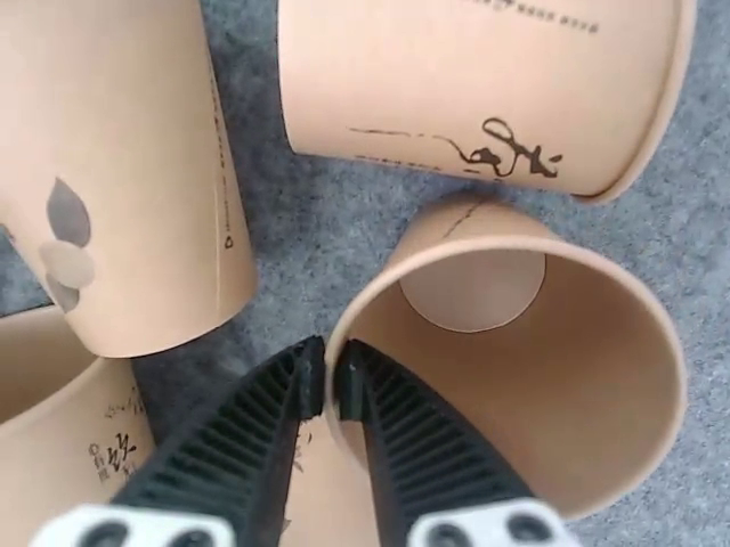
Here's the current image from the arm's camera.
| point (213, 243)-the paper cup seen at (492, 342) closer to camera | point (213, 243) |
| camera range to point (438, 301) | 0.192 m |
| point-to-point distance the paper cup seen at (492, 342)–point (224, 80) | 0.128 m |
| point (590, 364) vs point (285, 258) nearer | point (590, 364) |
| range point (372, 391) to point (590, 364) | 0.074 m |
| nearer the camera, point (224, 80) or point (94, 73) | point (94, 73) |
